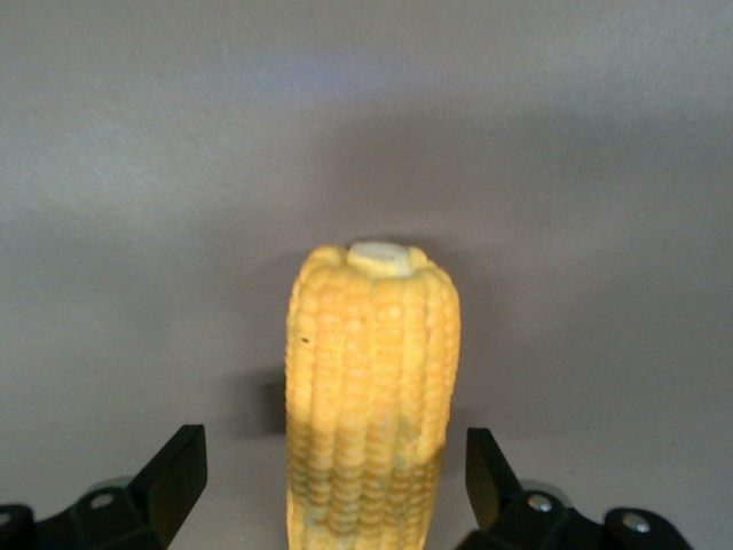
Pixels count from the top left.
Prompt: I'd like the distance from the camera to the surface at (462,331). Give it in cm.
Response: about 15.9 centimeters

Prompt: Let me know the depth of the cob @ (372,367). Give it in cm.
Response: about 11.7 centimeters

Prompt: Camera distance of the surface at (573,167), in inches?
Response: about 5.6 inches

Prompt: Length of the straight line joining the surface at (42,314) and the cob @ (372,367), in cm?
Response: about 12.8 centimeters

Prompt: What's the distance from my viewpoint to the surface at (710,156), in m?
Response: about 0.140 meters

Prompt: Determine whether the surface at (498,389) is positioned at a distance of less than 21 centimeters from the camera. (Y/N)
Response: Y

